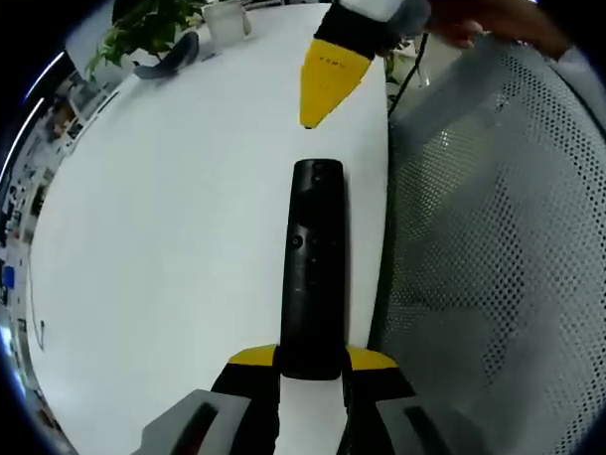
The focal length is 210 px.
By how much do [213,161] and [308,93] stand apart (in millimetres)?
134

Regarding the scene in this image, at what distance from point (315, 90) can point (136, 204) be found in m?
0.219

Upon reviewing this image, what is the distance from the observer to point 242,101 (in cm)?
22.0

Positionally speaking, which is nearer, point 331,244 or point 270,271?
point 331,244

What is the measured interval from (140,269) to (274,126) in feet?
0.626

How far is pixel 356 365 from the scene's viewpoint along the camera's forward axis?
7.8cm

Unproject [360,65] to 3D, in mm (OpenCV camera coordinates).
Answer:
(23, -71, 68)

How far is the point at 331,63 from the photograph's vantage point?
0.227 ft

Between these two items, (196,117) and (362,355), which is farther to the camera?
(196,117)

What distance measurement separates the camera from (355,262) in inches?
5.41

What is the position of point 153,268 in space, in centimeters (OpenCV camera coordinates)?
(-13.4, 3.4, 15.1)

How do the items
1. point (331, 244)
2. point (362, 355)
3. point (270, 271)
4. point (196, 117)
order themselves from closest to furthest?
point (362, 355), point (331, 244), point (270, 271), point (196, 117)

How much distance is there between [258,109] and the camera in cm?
20.9

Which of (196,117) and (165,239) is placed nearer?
(165,239)

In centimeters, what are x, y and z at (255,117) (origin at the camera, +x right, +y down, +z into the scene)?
(-5.2, -12.0, 20.3)

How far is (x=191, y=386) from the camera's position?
0.111 metres

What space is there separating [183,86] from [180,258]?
0.333 m

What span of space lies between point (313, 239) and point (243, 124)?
16.1 centimetres

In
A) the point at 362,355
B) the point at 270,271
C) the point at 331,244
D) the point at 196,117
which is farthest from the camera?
the point at 196,117

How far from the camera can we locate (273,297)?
134mm

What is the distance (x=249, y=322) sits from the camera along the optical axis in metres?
0.129

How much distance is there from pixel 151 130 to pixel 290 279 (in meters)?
0.311

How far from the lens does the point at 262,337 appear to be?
0.124 meters
